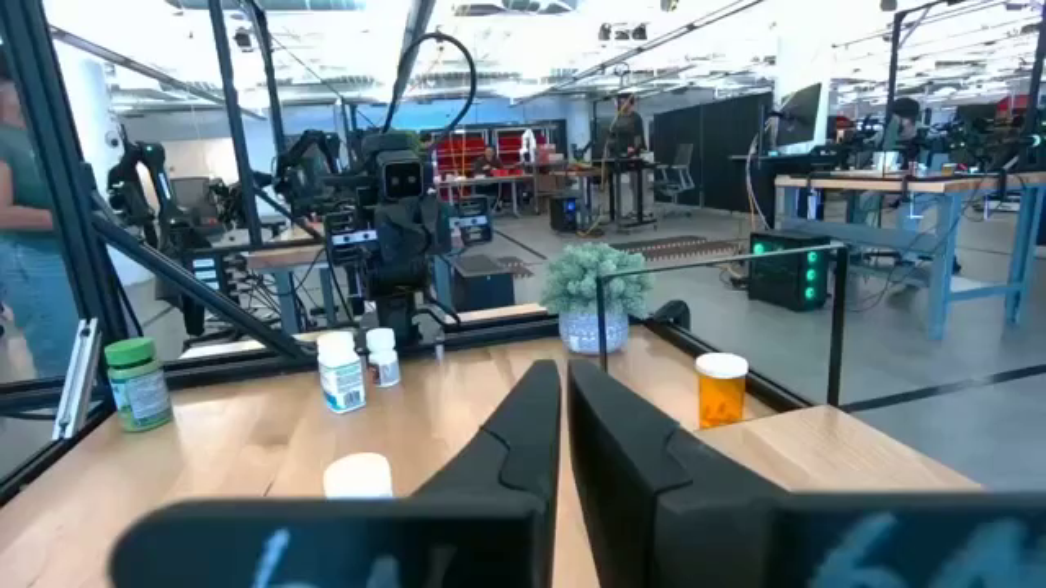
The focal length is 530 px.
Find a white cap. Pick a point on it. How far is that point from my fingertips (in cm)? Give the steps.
Where the fingertips would meet: pixel (572, 383), depth: about 10.9 cm
White cap: pixel (724, 366), depth: about 47.8 cm
Ahead = object depth - fingertip depth = 47.8 - 10.9 = 36.9 cm
Right of the fingertips: about 17.4 cm
Down from the fingertips: about 4.8 cm
Straight-line distance = sqrt(ahead^2 + right^2 + down^2) = sqrt(36.9^2 + 17.4^2 + 4.8^2) = 41.1 cm
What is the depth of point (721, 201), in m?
5.019
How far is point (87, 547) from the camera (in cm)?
39.5
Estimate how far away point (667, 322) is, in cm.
76.5
